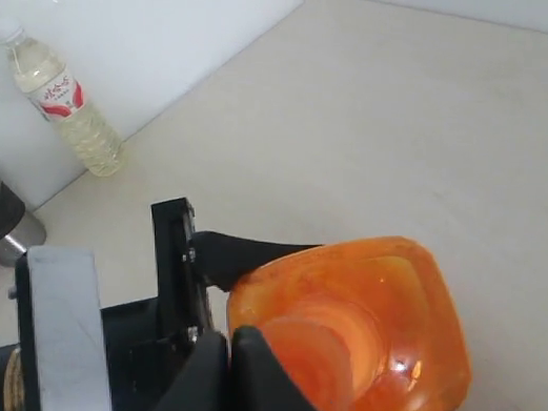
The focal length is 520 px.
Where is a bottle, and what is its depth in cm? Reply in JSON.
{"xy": [42, 78], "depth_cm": 57.1}
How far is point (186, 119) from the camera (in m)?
0.66
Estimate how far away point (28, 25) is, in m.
0.60
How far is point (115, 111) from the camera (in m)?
0.70
